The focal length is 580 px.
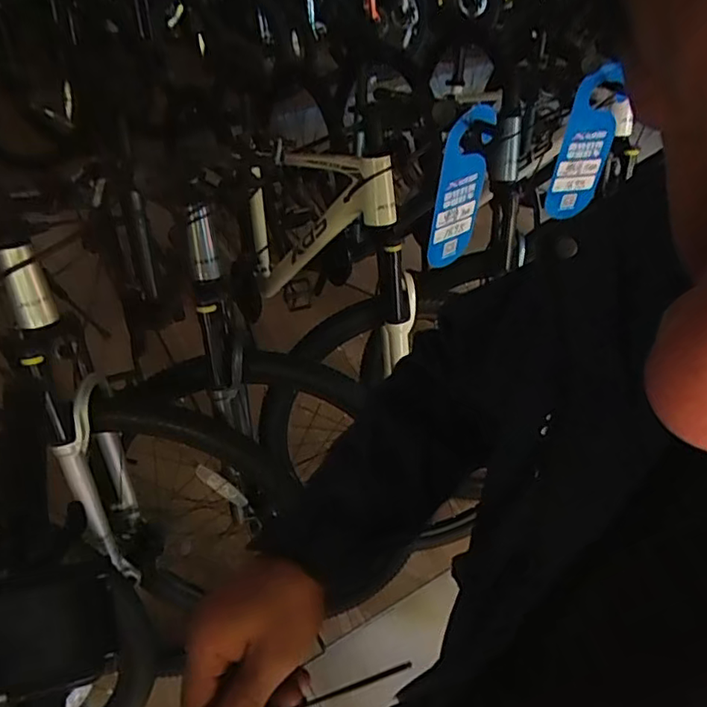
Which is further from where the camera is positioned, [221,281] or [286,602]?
[221,281]

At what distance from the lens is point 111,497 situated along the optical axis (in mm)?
1088

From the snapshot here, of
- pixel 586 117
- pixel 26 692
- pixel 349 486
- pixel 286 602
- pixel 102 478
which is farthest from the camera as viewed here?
pixel 102 478

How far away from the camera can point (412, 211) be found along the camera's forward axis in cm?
140.9

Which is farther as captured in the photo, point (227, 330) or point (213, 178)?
point (227, 330)

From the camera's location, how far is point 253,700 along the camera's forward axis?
363mm

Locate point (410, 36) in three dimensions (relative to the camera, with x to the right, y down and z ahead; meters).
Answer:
(0.257, -1.427, 2.609)

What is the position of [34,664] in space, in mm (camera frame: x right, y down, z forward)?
(-163, 159, 296)

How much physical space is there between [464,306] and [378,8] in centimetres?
247.5

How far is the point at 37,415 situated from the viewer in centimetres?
95.6

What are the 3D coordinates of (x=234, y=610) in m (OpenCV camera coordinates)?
(-0.078, 0.168, 0.378)

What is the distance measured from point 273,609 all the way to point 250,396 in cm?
71.0

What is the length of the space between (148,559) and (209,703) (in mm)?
861

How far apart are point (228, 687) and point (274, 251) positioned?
4.491 feet

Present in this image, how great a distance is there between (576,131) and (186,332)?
3.658 ft

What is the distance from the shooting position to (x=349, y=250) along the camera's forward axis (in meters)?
1.67

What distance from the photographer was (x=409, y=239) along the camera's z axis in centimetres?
184.0

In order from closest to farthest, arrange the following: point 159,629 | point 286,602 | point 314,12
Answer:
point 286,602 → point 159,629 → point 314,12

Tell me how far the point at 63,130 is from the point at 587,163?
2267 mm

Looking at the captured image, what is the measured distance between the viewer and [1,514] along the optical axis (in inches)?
34.81

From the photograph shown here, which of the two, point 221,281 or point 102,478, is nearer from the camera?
point 221,281

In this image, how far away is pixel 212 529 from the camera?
44.48 inches

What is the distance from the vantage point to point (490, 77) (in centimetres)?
206.3
